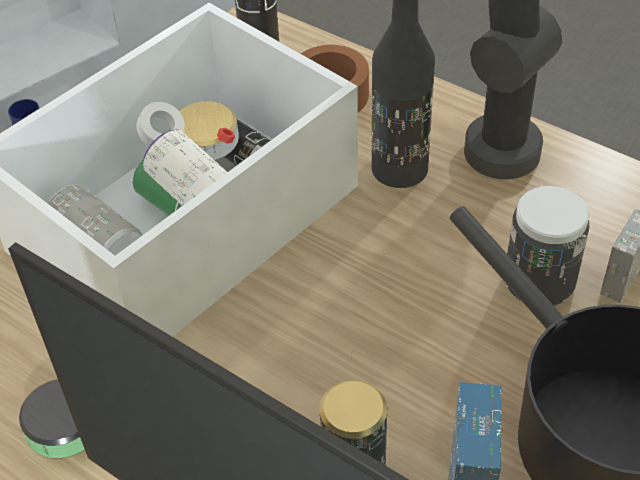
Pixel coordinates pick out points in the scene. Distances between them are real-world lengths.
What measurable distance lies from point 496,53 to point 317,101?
22.9 centimetres

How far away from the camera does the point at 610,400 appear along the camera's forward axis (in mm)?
1161

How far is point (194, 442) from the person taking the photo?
0.83 meters

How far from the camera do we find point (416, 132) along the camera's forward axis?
1.32 metres

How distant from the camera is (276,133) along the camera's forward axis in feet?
4.74

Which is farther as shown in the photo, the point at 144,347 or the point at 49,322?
the point at 49,322

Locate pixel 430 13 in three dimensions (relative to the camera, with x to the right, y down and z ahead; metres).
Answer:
(0.318, -0.652, 3.049)

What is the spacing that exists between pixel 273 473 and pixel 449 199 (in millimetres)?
673

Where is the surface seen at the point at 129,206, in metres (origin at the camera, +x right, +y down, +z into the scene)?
(-0.249, -0.044, 1.383)

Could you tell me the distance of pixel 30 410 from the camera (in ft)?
3.74

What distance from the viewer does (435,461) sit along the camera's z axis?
3.683 ft

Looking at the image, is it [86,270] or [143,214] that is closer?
[86,270]

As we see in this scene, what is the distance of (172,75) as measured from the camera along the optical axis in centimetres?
139.4

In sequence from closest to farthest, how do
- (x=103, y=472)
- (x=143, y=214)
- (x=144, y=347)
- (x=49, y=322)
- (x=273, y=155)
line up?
(x=144, y=347), (x=49, y=322), (x=103, y=472), (x=273, y=155), (x=143, y=214)

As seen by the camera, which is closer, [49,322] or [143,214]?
[49,322]

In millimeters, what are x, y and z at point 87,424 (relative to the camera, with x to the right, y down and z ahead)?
(-213, 169, 972)

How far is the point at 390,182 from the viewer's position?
138.9 cm

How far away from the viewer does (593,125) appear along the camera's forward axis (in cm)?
271.3

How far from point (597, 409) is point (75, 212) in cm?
64.4

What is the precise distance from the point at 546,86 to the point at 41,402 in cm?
199.0

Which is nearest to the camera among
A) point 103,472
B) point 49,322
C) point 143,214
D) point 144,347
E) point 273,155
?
point 144,347

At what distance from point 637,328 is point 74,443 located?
0.61 meters

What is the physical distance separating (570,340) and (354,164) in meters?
0.38
